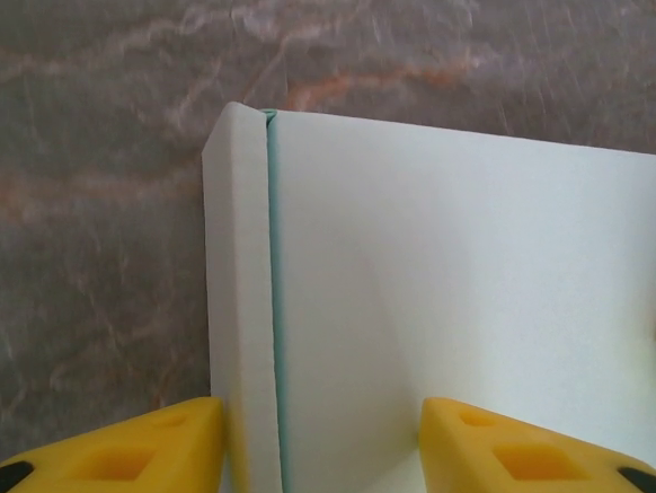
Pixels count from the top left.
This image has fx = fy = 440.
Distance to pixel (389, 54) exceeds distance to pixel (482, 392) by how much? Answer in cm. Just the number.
4.1

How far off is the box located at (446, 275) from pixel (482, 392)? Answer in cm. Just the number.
3.0

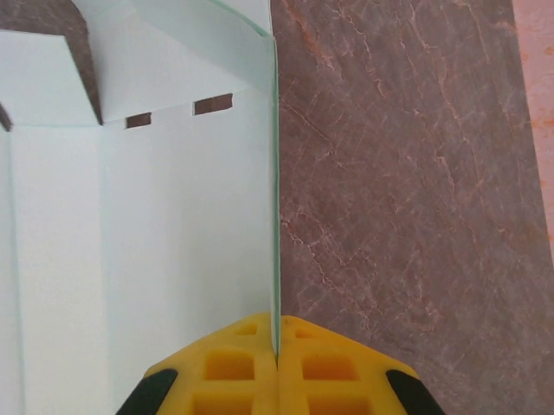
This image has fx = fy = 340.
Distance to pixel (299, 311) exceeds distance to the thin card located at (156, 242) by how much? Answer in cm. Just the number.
9.1

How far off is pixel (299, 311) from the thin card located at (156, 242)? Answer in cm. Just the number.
12.9

